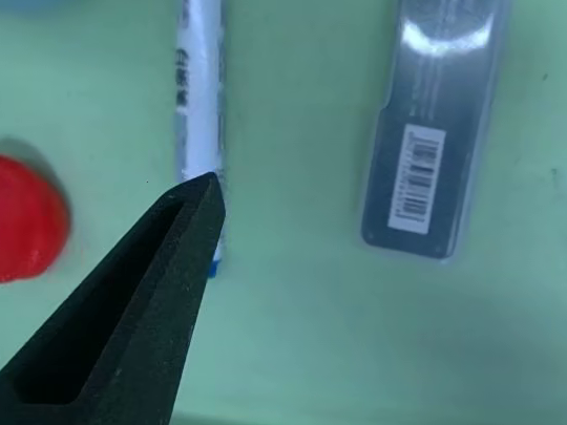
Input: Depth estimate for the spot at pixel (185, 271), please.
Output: 11.6 cm
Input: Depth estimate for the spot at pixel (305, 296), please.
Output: 24.9 cm
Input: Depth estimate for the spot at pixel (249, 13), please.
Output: 24.4 cm
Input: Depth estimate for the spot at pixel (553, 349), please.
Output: 22.3 cm
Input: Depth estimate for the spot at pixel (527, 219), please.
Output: 22.1 cm
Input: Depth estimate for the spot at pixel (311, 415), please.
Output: 25.4 cm
